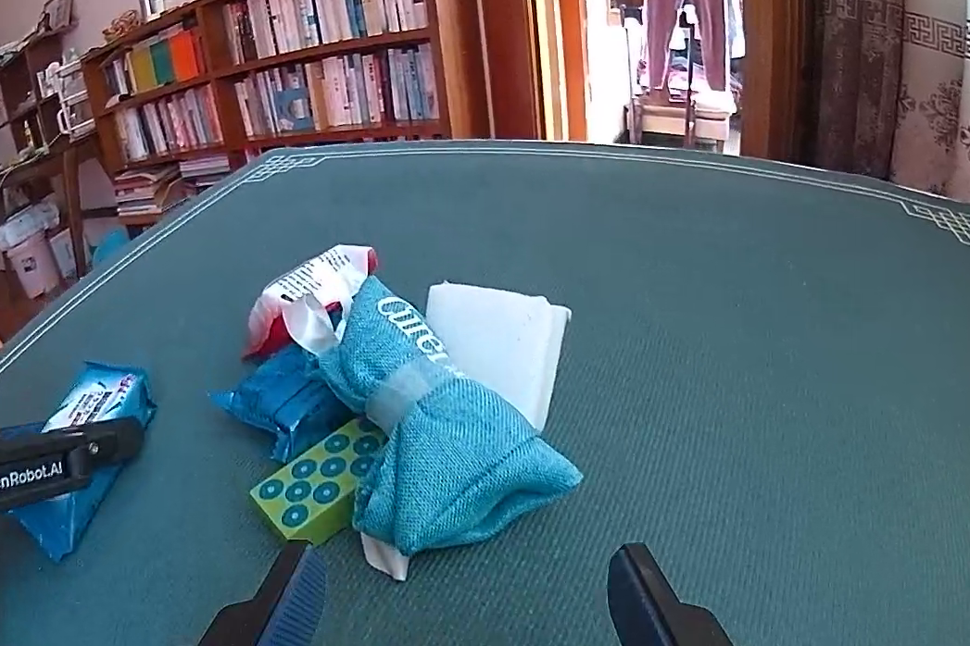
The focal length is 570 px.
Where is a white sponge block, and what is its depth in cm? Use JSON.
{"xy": [505, 340], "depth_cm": 19.4}
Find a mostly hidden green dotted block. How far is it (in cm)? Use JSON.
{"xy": [304, 499], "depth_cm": 18.9}
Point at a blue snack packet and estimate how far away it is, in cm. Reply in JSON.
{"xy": [103, 394], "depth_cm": 23.6}
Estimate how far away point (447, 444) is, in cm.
16.6
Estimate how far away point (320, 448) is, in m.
0.21
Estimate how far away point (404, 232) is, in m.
0.37
